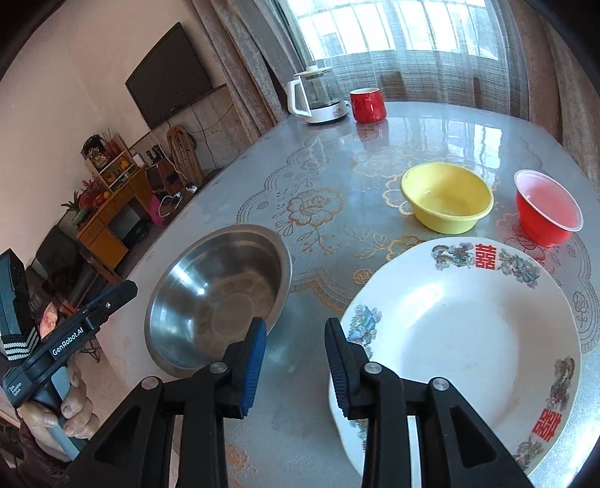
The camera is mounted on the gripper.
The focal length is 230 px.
Prompt: From the camera, how far is the large steel bowl at (218, 300)? Give it in cm.
Response: about 26.5 cm

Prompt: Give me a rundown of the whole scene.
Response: A table with a floral-patterned cover holds a metal bowl, a big decorated plate, a yellow bowl, a red-pink bowl, a red mug and a glass kettle. Behind it are a curtained window, a wall-mounted TV and a wooden desk with clutter. Black gripper jaws are in the foreground, and a hand holds another gripper device at the left.

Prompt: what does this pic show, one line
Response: A gripper's view of tableware set out on a patterned table in a home-like room.

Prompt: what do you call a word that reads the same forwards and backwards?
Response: It's called a palindrome.

Prompt: How much distance lies between the spot at pixel (472, 134) and the large steel bowl at (218, 300), point to point? Give it in cm.
Response: about 60.0 cm

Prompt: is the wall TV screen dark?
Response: Yes, the screen is dark.

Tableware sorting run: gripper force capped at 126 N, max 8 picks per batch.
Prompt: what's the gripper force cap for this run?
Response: The gripper force is capped at 126 N.

